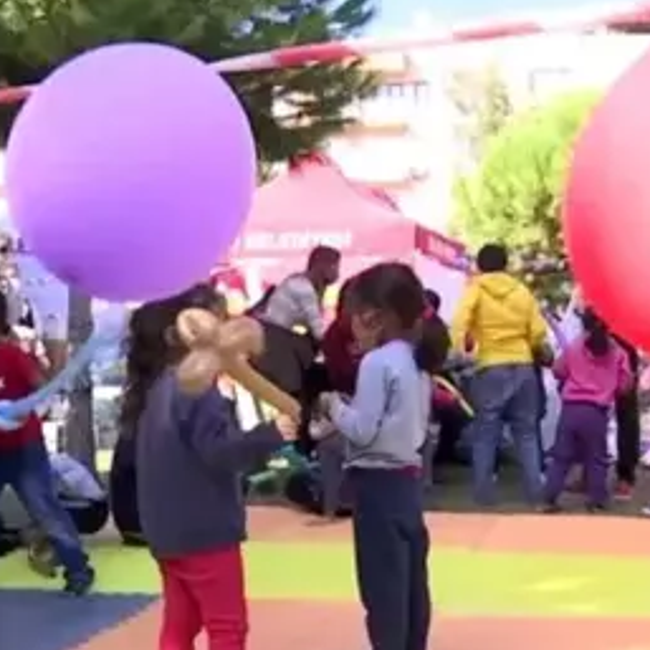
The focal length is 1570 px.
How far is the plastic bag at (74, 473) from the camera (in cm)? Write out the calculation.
Opposite edges: (49, 456), (106, 495)
Real size ≈ 37.6 cm
Size in pixels = √((106 − 49)² + (495 − 456)²) = 69 px
Distance from the camera = focal length × real size ÷ size in pixels = 1570 × 37.6 ÷ 69 = 855.5 cm
